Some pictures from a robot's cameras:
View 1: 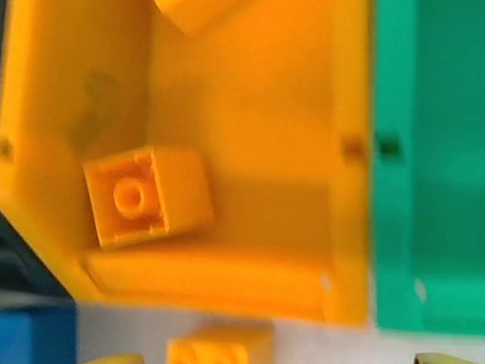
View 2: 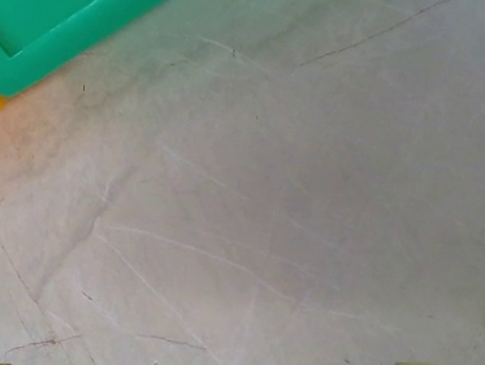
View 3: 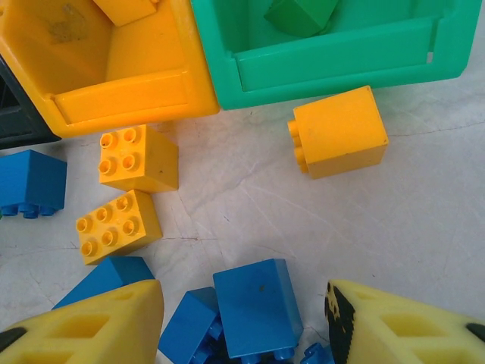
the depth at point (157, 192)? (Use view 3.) 202 millimeters
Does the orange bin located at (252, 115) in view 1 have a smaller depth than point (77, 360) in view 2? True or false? False
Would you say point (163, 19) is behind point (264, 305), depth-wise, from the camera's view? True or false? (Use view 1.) True
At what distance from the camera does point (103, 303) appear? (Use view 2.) 163 millimeters
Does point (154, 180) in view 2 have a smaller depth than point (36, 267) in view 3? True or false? True
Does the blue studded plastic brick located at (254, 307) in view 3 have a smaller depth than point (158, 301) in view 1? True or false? True
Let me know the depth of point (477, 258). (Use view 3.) 141 millimeters
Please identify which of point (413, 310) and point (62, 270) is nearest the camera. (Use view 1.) Point (413, 310)
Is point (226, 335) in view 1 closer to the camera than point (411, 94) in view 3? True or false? False
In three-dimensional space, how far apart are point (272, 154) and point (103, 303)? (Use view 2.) 75 millimeters
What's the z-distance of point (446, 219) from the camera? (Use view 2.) 120 millimeters
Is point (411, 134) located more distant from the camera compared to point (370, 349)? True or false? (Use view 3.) True
